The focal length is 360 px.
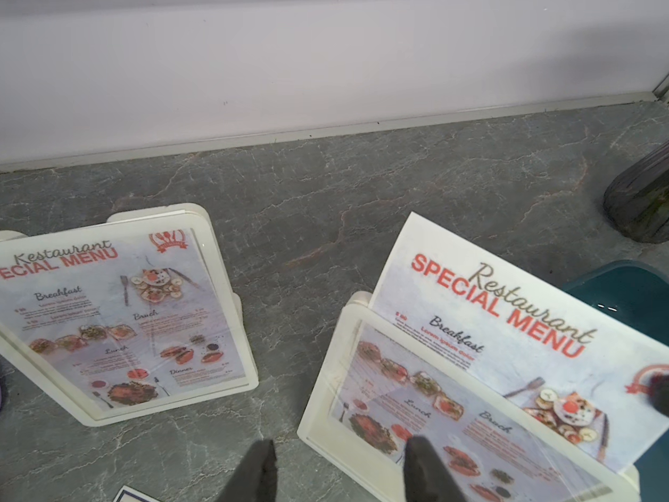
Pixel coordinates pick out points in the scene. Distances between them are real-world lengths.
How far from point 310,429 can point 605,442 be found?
23.4 cm

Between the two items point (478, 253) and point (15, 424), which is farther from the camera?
point (15, 424)

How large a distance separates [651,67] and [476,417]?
2.485 ft

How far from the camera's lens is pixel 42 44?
40.5 cm

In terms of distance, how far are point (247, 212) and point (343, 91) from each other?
0.222 meters

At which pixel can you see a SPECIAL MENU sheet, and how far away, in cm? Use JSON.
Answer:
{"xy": [509, 330], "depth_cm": 16.4}

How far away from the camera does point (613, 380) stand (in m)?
0.153

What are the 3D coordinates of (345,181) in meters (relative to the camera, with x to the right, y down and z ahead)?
(0.015, -0.093, 0.515)

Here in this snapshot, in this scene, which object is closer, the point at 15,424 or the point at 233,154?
the point at 15,424

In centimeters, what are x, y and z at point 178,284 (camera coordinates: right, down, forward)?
(-11.1, 2.2, 25.4)

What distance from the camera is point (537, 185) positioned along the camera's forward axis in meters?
0.536

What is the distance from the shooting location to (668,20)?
0.571 metres

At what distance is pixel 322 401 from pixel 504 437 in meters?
0.138

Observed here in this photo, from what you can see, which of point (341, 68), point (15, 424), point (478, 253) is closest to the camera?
point (478, 253)

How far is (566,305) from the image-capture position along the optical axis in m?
0.150

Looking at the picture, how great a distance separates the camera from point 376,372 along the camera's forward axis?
0.739ft

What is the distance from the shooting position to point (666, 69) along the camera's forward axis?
65.0 centimetres

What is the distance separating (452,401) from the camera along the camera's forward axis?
201 mm
